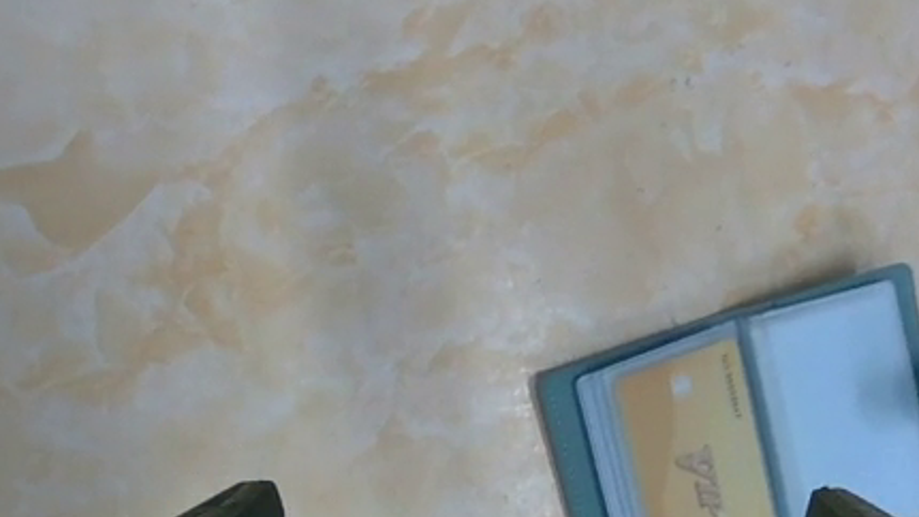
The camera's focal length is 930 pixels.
Question for the scene: gripper goes 2 in ahead in its facing direction — is the card holder at 845,387 still beyond it?
=> Yes
Question for the scene: gripper goes 8.8 in ahead in its facing direction — is the gold credit card still beyond it?
=> No
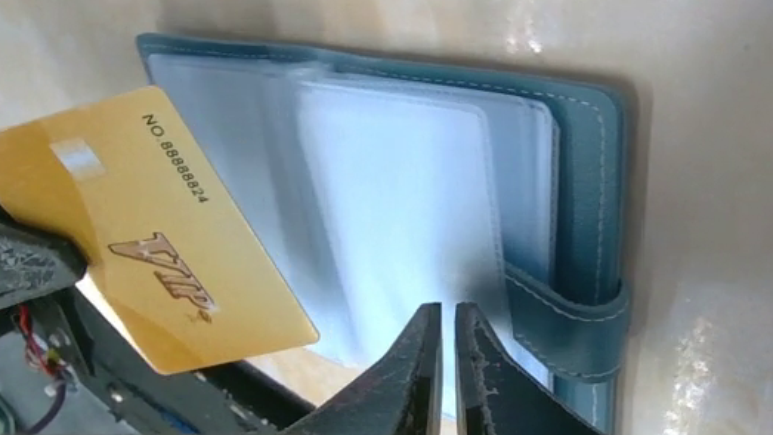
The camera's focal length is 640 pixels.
Question for the scene: gripper goes 0.5 in ahead in its facing direction — is the gold card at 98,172 still beyond it?
=> Yes
